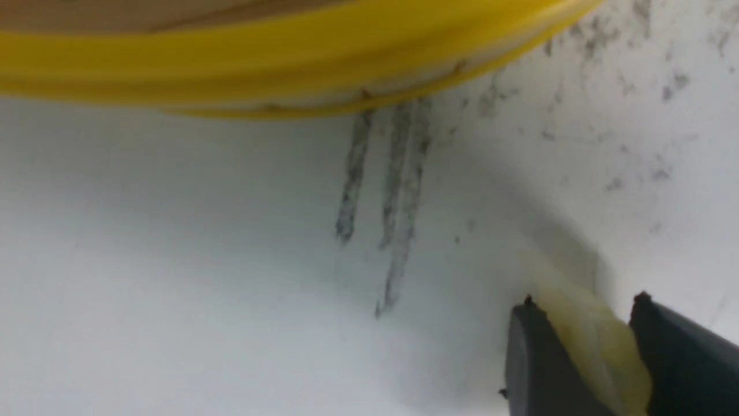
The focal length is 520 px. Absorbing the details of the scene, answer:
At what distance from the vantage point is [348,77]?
115mm

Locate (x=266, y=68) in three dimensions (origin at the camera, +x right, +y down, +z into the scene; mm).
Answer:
(-25, -32, 113)

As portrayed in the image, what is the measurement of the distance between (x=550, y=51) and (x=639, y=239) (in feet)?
0.17

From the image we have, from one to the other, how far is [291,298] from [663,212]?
95mm

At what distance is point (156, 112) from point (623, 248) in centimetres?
11.9

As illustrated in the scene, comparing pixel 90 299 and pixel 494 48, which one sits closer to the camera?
pixel 494 48

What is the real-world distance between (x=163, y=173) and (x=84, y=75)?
29mm

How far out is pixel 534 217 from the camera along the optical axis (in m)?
0.13

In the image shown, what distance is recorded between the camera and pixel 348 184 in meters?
0.13

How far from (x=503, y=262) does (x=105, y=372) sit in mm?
111

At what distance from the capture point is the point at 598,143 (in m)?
0.13

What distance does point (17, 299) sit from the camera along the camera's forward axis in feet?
0.46

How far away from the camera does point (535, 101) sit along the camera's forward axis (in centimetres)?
12.5

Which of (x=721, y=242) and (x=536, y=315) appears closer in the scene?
(x=536, y=315)

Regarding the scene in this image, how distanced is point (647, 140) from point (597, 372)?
2.19 inches

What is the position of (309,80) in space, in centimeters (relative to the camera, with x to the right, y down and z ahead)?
(-1.6, -3.0, 11.5)

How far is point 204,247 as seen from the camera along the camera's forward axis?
0.444 feet

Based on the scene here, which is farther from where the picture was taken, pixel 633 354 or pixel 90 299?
pixel 90 299

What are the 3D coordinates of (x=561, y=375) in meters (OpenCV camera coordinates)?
(0.029, 0.025, 0.085)

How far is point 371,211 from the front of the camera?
132 mm

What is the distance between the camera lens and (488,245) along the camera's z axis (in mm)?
131
